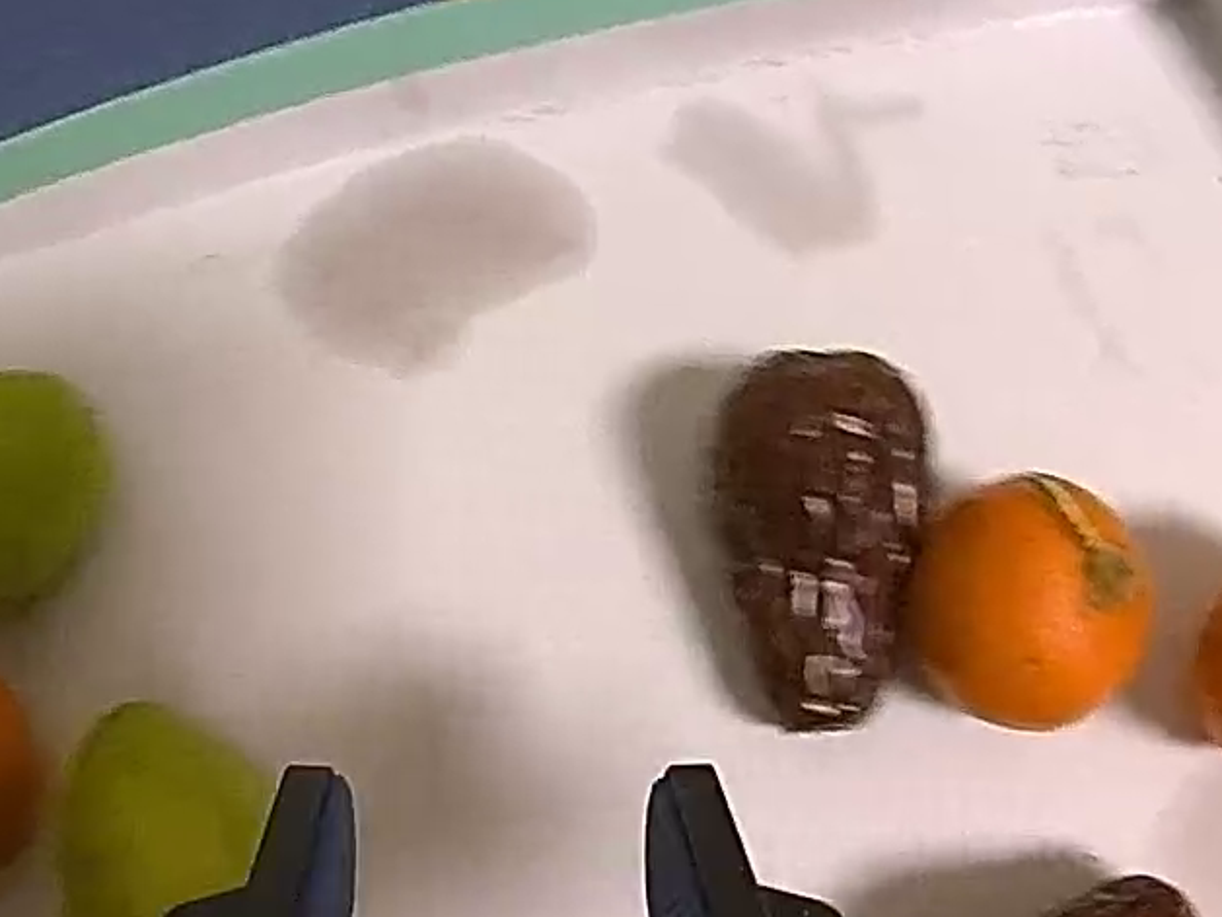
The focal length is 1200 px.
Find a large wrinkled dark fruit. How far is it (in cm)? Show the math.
Pixel: (824, 435)
Edge pixels: (819, 351), (819, 727)
Size in pixels = 727 − 351 = 376 px
Real size ≈ 5.3 cm
Depth = focal length × real size / size in pixels = 1200 × 5.3 / 376 = 16.9 cm
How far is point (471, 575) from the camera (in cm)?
19.3
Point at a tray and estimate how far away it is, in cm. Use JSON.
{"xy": [401, 304], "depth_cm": 21.7}
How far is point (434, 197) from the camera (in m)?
0.23
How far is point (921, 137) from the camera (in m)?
0.21
